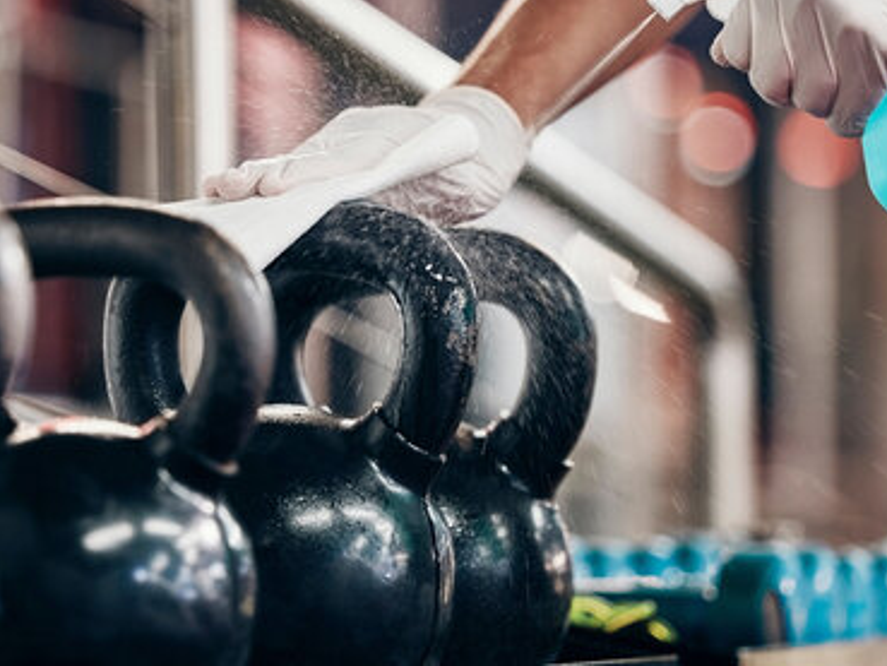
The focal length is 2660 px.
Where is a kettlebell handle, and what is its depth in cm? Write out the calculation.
Location: (304, 294)
Opposite edges: (106, 342), (472, 308)
Size in pixels = √((472 − 106)² + (342 − 308)²) = 368 px
Real size ≈ 17.6 cm
Depth = focal length × real size ÷ size in pixels = 2660 × 17.6 ÷ 368 = 127.2 cm
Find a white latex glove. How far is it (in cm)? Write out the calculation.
Location: (385, 135)
Opposite edges: (205, 179), (530, 143)
Size in pixels = √((530 − 205)² + (179 − 143)²) = 327 px
Real size ≈ 18.4 cm
Depth = focal length × real size ÷ size in pixels = 2660 × 18.4 ÷ 327 = 149.7 cm
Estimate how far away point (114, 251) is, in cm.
111.9
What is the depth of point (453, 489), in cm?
130.9
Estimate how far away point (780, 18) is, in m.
1.395
